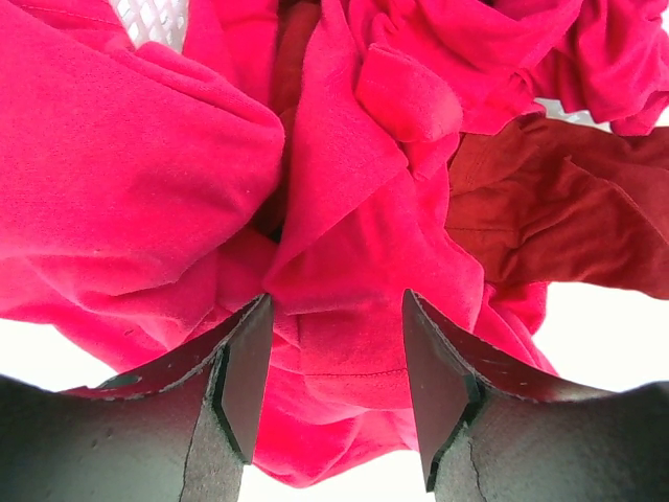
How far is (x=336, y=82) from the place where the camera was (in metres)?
0.180

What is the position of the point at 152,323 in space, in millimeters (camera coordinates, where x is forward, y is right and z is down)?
(150, -69, 26)

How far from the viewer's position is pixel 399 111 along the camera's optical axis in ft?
0.604

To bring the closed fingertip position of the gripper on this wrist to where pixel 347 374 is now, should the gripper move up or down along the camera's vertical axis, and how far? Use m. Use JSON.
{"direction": "down", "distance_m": 0.031}

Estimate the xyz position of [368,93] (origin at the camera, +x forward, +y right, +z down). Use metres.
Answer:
(0.187, 0.013, -0.073)

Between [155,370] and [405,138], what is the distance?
0.154 metres

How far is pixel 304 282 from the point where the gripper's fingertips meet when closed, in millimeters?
20

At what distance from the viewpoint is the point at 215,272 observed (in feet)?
0.466

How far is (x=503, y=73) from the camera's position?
25.2cm

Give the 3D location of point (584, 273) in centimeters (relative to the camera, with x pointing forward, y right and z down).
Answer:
(28.3, 17.0, 1.4)

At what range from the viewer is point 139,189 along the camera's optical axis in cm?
12.2

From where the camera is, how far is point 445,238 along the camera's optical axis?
0.678 feet

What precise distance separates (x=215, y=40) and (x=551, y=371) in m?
0.263

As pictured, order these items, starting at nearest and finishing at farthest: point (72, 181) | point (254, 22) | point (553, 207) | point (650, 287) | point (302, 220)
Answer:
1. point (72, 181)
2. point (302, 220)
3. point (254, 22)
4. point (650, 287)
5. point (553, 207)

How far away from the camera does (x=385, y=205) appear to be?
0.610ft

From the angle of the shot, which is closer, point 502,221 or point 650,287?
point 650,287

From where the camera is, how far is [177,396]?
6.4cm

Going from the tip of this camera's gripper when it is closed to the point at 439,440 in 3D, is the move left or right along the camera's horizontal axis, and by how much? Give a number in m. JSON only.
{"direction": "right", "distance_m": 0.025}

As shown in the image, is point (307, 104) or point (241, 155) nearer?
point (241, 155)

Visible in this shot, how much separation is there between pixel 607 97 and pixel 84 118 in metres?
0.288

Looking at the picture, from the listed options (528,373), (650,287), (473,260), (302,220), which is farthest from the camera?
(650,287)

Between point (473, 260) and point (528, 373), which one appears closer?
point (528, 373)

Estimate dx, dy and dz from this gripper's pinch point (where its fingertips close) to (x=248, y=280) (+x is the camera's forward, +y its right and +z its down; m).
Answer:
(0.004, -0.033, -0.008)

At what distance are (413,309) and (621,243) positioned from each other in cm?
21.3

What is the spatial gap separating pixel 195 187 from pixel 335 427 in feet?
0.641

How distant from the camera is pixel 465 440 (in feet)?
0.247

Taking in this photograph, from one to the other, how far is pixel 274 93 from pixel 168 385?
0.169 meters
